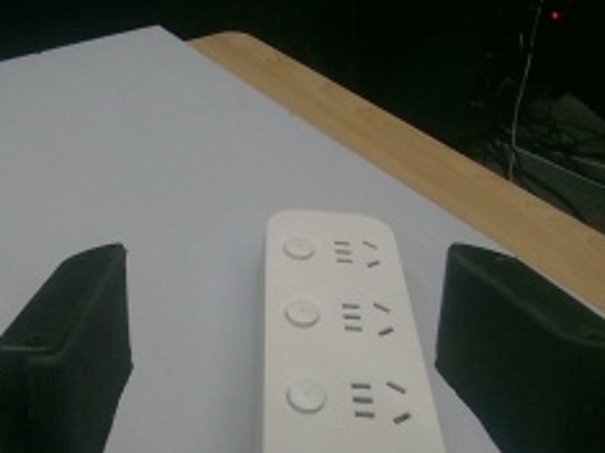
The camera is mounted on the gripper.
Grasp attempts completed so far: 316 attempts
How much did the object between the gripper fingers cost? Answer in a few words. Can't tell from the photo.
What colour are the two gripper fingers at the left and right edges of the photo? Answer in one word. Black
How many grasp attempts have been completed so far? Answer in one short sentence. So far, 316 grasp attempts have been completed.
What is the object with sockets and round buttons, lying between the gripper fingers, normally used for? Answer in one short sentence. It is used to supply electricity to several plugged-in devices.
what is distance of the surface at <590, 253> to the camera 0.392 meters.
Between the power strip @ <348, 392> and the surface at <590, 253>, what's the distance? 0.245 meters.
